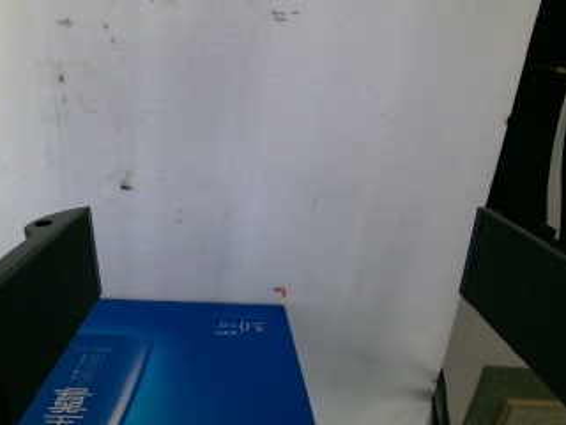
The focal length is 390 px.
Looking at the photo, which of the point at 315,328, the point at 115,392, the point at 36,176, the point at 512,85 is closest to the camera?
the point at 115,392

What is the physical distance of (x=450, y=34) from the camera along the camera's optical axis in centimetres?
25.1

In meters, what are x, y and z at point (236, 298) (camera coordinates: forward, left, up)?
(0.289, 0.036, -0.065)

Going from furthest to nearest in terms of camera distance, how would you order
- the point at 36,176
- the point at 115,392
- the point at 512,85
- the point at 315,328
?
the point at 315,328 > the point at 512,85 > the point at 36,176 > the point at 115,392

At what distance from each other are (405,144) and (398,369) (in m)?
0.192

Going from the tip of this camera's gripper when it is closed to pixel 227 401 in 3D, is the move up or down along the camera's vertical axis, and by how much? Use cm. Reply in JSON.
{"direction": "down", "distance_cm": 9.1}

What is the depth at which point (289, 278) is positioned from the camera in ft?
0.955

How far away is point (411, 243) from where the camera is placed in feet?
0.976

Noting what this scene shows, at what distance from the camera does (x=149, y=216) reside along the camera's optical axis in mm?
259

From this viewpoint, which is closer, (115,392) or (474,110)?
(115,392)

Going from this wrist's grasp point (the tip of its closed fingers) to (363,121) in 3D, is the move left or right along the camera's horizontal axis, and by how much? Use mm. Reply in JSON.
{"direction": "right", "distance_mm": 54}

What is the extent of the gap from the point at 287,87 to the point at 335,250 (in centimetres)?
12.2

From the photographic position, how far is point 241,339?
0.249 metres

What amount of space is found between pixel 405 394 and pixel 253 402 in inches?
7.86

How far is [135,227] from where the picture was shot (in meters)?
0.259

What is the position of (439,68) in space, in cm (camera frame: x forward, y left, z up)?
(25.7, -10.0, 9.3)

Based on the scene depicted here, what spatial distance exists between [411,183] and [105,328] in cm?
23.1

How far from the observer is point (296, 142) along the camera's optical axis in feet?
0.847

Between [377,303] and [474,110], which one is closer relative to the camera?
[474,110]

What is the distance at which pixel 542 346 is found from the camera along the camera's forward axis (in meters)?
0.080

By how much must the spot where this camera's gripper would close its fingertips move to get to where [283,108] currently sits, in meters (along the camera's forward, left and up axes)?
(0.136, -0.002, 0.074)

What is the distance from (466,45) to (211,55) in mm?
162

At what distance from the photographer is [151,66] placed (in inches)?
8.99

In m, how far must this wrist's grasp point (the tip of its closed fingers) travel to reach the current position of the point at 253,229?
0.161

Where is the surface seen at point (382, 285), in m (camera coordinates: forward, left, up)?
(0.306, -0.076, -0.057)

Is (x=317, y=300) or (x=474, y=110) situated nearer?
(x=474, y=110)

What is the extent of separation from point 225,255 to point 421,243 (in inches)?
5.80
